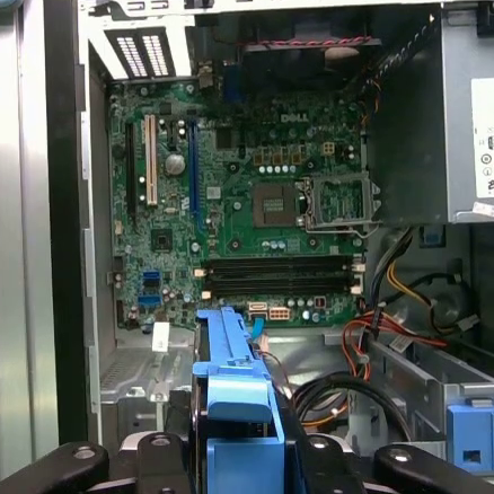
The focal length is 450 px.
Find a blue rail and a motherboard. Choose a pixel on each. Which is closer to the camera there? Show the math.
Blue rail: at (232, 408), depth ~ 11.9 cm
Motherboard: at (255, 222), depth ~ 43.0 cm
Comparison: 11.9 < 43.0
Closer: blue rail
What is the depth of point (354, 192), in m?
0.429
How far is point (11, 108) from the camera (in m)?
0.457
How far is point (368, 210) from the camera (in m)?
0.407
